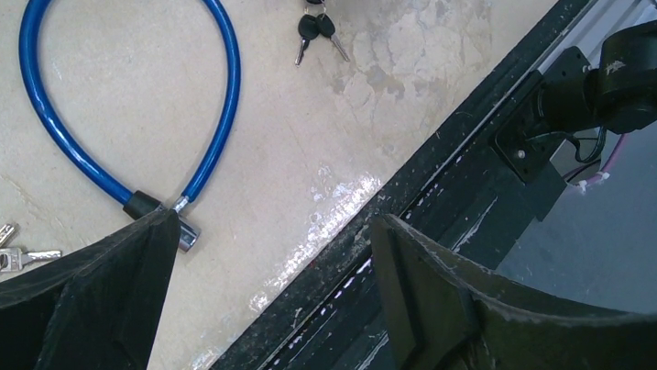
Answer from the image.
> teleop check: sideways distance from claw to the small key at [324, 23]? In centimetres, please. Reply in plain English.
Relative to the jaws, the side-to-side position of the small key at [324, 23] is 3.9 cm to the right.
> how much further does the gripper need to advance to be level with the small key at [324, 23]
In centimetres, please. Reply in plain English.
Looking down the gripper's axis, the fingertips are behind the small key at [324, 23] by 27.7 cm.
